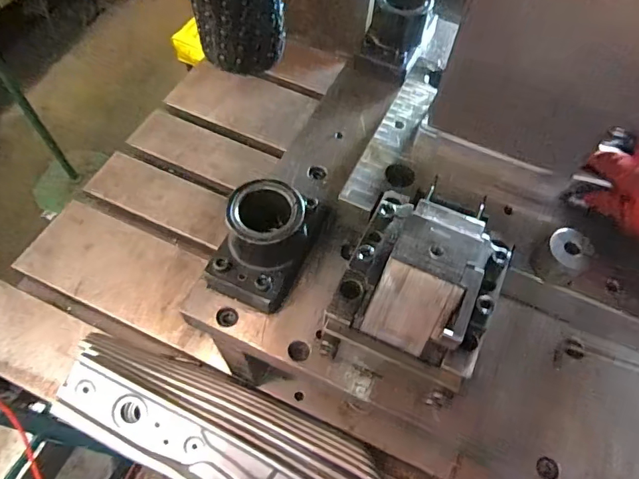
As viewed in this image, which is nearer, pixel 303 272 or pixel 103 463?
pixel 303 272

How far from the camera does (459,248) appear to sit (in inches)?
13.86

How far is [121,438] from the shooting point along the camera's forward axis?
47.3 cm

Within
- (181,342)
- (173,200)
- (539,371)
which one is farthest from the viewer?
(173,200)

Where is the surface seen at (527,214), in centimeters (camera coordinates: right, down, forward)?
(20.7, -2.3, 43.6)

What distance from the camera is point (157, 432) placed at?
1.541 ft

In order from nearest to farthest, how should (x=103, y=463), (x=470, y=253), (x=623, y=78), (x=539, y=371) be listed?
(x=623, y=78) < (x=470, y=253) < (x=539, y=371) < (x=103, y=463)

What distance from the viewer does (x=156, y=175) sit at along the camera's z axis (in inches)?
31.01

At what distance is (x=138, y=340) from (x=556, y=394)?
1.810 feet

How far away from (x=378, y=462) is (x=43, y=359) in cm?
49.7

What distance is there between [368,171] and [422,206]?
0.320 ft

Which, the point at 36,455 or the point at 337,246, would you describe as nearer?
the point at 337,246

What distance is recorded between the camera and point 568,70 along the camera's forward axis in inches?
5.12

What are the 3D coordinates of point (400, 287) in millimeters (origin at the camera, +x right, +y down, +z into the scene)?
(65, 39, 345)

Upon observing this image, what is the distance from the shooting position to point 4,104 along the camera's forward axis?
2.36 meters

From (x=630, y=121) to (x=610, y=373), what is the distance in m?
0.36

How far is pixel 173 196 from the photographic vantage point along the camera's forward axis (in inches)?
30.50

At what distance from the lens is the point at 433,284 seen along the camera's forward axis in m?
0.34

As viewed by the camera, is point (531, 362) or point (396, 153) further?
point (396, 153)

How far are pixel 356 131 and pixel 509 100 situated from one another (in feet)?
1.37

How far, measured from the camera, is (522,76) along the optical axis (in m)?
0.14

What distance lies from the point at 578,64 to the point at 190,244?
676 mm

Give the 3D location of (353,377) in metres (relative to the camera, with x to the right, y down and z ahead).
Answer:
(0.032, 0.129, 0.392)
